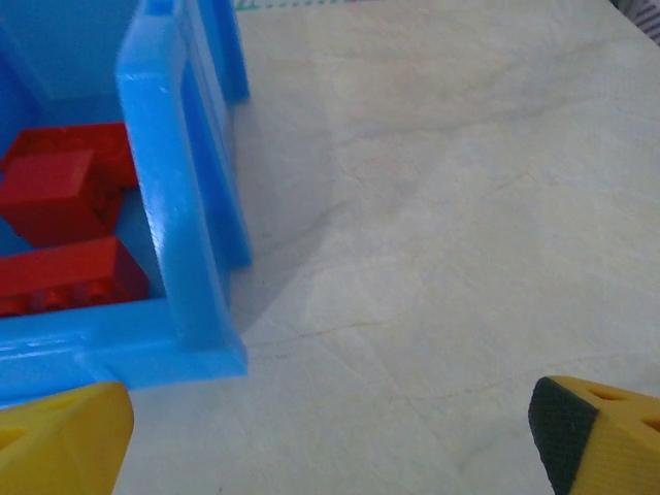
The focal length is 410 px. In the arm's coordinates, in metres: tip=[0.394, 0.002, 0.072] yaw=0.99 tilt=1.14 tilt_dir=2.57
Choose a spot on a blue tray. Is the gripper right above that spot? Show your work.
Blue tray: pixel (175, 206)
Spot straight below the gripper: (337, 459)
Error right in the image ≈ -0.037 m
Error up in the image ≈ 0.040 m
Image right, in the arm's axes = (cos(yaw), sin(yaw)) = (cos(0.99), sin(0.99)) = (0.549, 0.836)
Image up, in the arm's axes = (-sin(yaw), cos(yaw)) = (-0.836, 0.549)
Move = error right × image right + error up × image up = -0.037 × (0.549, 0.836) + 0.040 × (-0.836, 0.549) = (-0.054, -0.009) m
Goal = tip + move = (0.394, 0.002) + (-0.054, -0.009) = (0.340, -0.007) m
Distance to move = √((-0.054)² + (-0.009)²) = 0.055 m
Lined up (within 0.02 m)? 0.055 ≥ 0.02, so no
